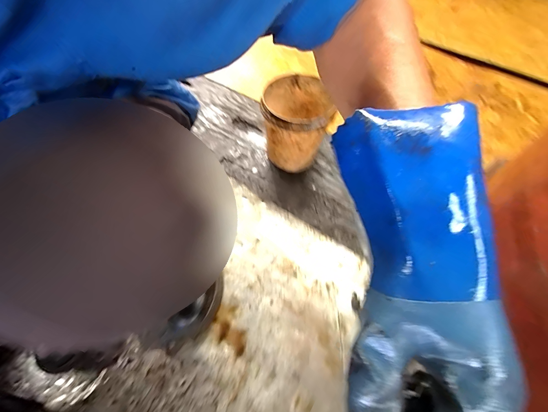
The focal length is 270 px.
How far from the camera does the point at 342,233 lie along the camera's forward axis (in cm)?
60.8

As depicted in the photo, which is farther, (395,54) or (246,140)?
(246,140)

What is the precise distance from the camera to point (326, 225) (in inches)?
24.40

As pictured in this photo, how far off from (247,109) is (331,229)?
0.436m

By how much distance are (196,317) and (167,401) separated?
13.1 cm

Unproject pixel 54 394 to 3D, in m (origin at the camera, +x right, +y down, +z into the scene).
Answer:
(-0.365, 0.313, 0.444)

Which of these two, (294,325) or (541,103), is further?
(541,103)

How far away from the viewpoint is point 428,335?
13.9 centimetres

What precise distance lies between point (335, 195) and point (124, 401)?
0.573 metres

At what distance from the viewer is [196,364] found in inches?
18.40

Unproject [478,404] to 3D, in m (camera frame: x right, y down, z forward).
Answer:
(0.098, 0.095, 0.128)

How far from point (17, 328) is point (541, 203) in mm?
408

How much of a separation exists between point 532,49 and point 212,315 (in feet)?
4.560

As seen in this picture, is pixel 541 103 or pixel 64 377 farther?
pixel 541 103

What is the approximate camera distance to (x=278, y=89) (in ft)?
2.034

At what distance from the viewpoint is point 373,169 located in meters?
0.163

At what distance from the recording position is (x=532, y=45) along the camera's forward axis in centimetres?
96.2

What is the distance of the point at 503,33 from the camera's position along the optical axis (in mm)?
1028

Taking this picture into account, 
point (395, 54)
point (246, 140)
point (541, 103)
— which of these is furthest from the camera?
point (541, 103)

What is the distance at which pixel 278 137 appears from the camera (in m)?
0.593

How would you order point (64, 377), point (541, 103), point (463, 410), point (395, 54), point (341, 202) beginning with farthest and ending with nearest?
point (541, 103) > point (341, 202) > point (64, 377) > point (395, 54) > point (463, 410)

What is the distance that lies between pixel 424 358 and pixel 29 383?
629 mm

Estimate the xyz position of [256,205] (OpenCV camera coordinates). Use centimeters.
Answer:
(-4.0, -0.2, 61.9)
